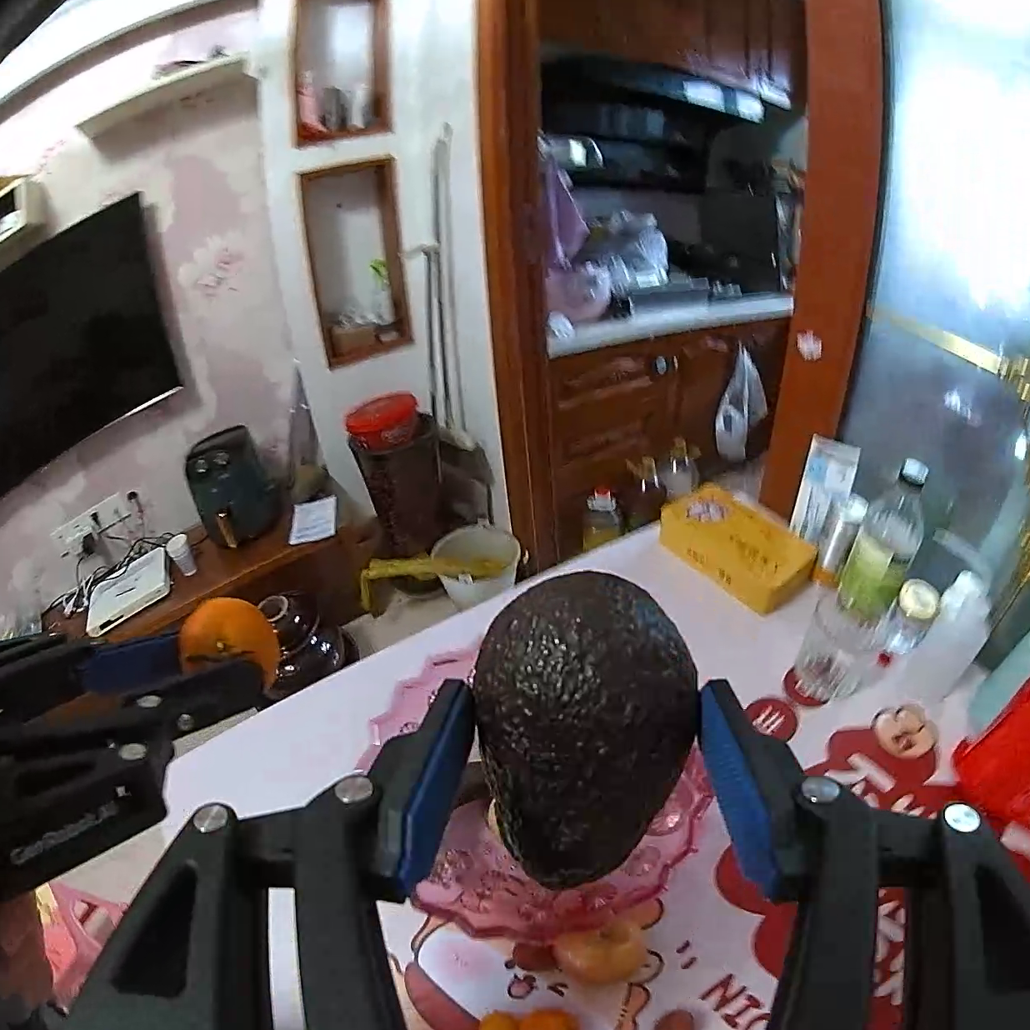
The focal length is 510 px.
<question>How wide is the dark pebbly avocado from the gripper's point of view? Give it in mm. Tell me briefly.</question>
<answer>Close to 53 mm.</answer>
